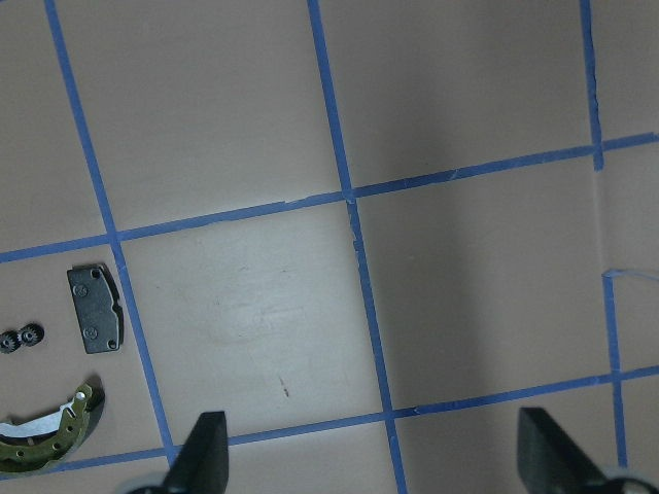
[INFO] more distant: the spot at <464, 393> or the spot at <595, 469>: The spot at <464, 393>
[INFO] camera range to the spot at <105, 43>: 446 mm
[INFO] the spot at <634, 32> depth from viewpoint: 438 mm
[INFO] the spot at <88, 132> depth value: 460 mm
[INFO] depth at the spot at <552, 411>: 505 mm
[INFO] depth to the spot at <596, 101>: 449 mm
